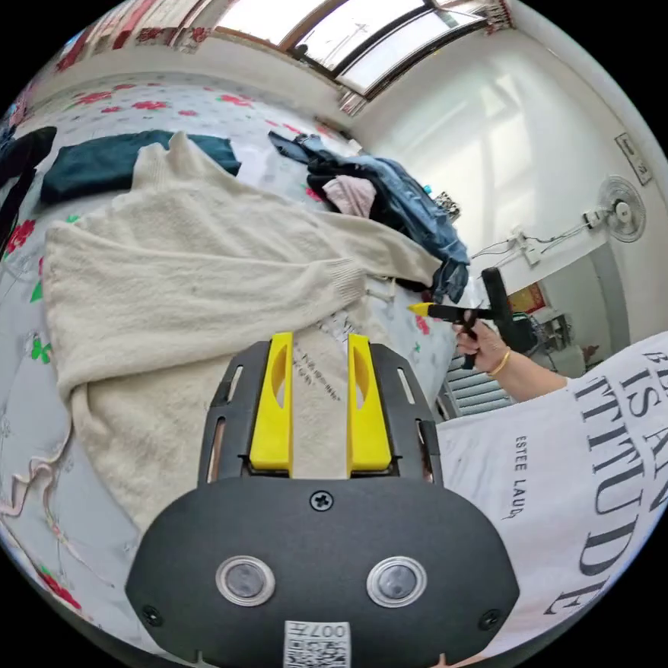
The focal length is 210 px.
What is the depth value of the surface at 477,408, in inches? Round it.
About 63 in.
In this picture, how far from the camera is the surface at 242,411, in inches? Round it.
Around 3 in.
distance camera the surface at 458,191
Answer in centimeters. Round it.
I'd say 126 cm.
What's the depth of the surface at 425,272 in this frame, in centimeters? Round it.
Roughly 66 cm.
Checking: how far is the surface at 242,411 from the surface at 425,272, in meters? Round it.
Approximately 0.72 m.
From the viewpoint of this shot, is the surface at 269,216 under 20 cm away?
No
